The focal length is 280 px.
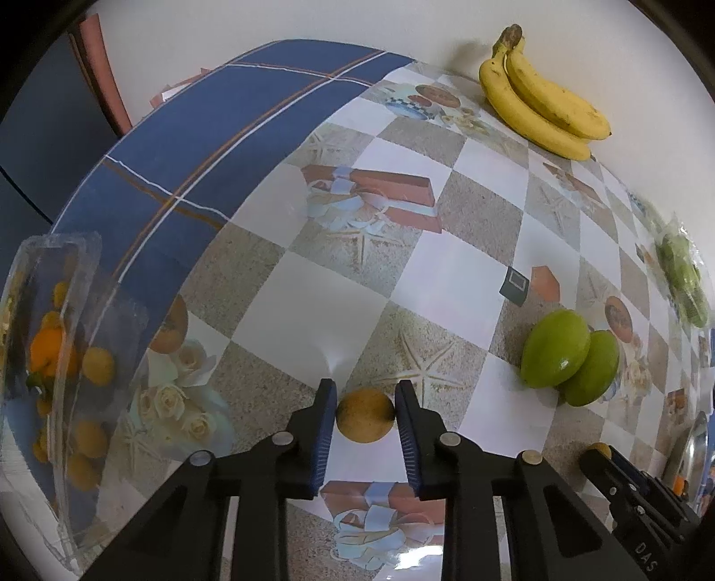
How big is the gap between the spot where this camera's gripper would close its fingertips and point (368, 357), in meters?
0.018

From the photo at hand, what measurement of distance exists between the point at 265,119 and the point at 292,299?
0.186m

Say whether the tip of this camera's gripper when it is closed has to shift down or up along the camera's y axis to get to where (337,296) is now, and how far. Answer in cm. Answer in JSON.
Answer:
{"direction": "up", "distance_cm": 4.5}

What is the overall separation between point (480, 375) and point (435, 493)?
0.319 feet

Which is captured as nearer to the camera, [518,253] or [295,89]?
[518,253]

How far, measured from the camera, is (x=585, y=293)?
0.170 meters

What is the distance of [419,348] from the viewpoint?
14.6cm

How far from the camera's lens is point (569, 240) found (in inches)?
7.20

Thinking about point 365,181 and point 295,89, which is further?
point 295,89

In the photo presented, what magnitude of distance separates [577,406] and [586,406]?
0.095ft

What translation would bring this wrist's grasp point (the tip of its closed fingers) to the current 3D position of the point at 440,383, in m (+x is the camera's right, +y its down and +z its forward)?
(0.042, 0.002, 0.011)

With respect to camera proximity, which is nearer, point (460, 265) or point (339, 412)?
point (339, 412)

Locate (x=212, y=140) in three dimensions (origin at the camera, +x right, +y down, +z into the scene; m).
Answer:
(-0.135, -0.157, 0.183)

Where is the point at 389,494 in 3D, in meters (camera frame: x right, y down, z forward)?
(0.014, 0.094, 0.121)

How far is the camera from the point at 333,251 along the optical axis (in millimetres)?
158

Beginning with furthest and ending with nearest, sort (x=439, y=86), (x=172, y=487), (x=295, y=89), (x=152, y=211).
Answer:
(x=439, y=86), (x=295, y=89), (x=152, y=211), (x=172, y=487)

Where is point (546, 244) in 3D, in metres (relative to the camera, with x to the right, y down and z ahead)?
(0.146, -0.056, 0.178)

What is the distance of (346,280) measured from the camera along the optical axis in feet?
0.504

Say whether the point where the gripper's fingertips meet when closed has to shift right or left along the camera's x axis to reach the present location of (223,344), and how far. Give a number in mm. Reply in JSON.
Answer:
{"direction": "left", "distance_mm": 76}

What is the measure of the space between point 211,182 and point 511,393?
254 millimetres

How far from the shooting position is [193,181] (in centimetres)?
16.8

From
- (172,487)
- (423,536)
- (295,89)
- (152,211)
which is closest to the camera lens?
(172,487)

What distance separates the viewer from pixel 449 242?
6.58 inches

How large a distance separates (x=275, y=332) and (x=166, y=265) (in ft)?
0.309

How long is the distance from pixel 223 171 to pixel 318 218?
3.74 inches

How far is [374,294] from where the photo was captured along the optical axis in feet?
0.501

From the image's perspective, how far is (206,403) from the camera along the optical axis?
126mm
